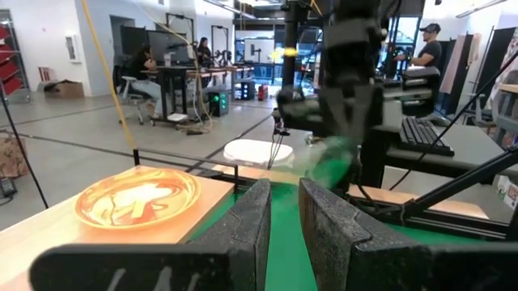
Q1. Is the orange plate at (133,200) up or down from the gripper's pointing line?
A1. Down.

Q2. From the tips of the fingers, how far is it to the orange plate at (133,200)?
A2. 307 millimetres.

